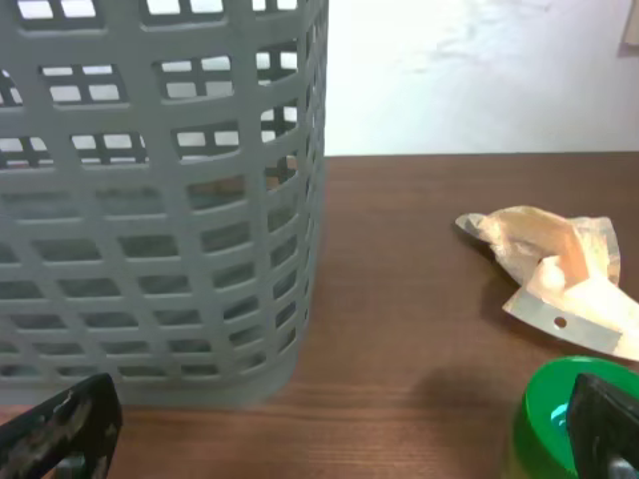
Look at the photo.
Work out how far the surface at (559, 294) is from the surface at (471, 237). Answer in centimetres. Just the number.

15.7

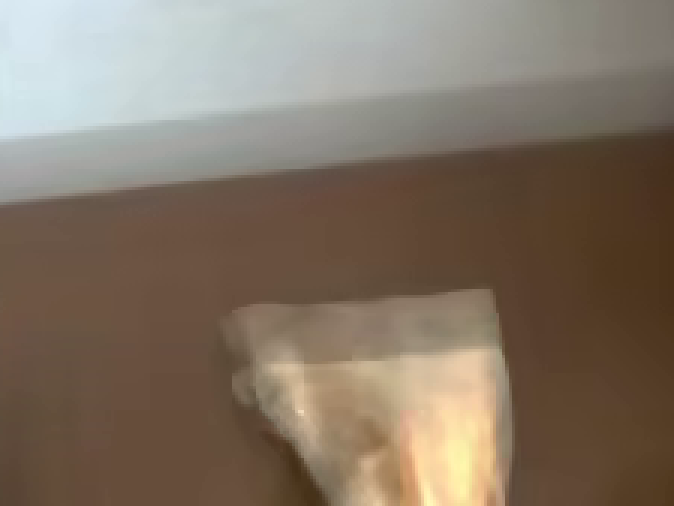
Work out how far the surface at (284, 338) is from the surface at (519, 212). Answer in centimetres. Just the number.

19.9

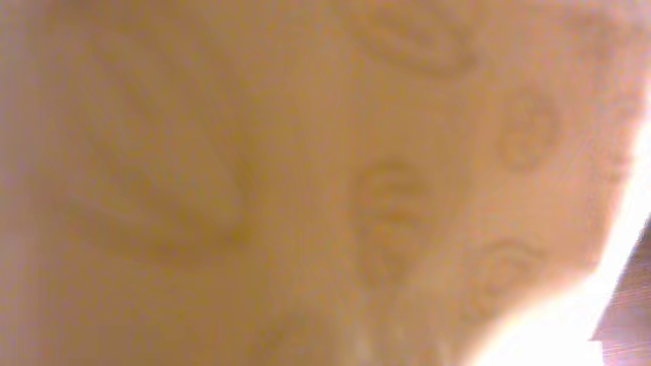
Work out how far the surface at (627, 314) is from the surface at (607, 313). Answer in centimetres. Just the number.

1.8

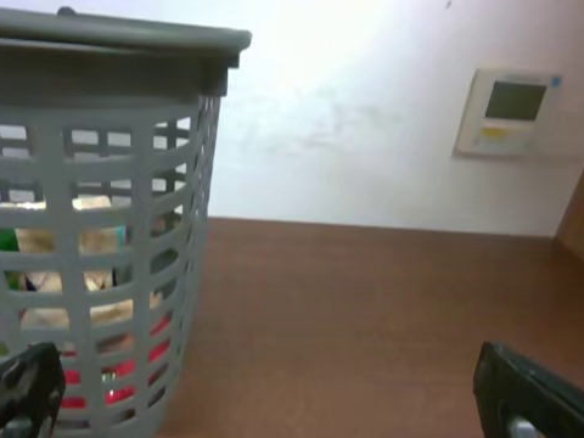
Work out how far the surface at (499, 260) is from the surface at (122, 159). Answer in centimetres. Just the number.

59.7

